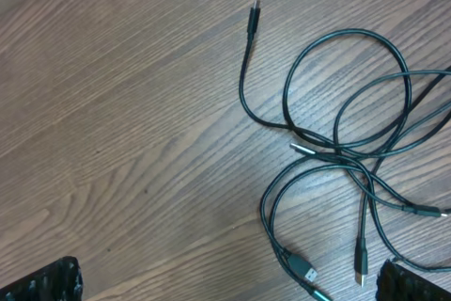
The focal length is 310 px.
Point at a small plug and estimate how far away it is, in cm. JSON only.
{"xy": [301, 266], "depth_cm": 32.7}
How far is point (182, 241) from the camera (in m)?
0.352
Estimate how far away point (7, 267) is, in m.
0.383
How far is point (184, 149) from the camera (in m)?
0.355
